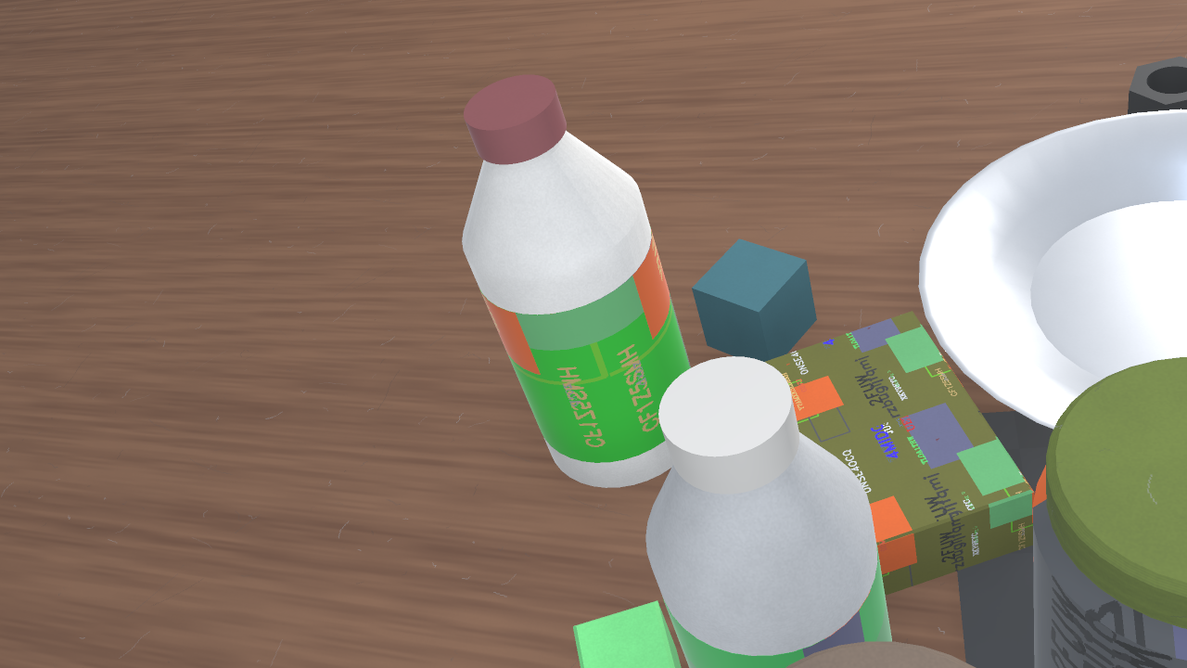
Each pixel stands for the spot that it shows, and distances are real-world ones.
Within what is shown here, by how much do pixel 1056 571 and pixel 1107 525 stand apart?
0.070ft

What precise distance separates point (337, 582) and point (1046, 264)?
0.302m

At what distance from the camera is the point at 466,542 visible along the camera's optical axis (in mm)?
445

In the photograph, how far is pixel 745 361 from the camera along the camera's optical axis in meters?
0.270

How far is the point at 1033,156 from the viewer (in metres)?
0.489

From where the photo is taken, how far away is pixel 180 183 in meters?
0.703

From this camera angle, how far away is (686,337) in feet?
1.622

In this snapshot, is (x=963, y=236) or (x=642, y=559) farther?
(x=963, y=236)

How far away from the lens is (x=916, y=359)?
1.346 ft

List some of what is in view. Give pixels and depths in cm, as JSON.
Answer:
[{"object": "cube", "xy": [755, 301], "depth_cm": 45.1}, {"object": "bottle", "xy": [759, 527], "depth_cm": 26.5}]

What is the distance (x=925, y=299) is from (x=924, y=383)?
5.3cm

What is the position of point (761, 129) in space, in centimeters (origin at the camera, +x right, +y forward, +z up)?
(8.4, 58.9, 10.3)

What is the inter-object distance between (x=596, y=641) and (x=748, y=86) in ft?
1.156

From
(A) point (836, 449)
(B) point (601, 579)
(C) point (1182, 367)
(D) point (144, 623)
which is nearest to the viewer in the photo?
(C) point (1182, 367)

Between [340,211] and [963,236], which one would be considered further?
[340,211]

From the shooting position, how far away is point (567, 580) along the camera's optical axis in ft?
1.378

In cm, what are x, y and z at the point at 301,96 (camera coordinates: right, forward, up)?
(-18.5, 74.3, 15.0)

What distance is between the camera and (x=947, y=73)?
583mm
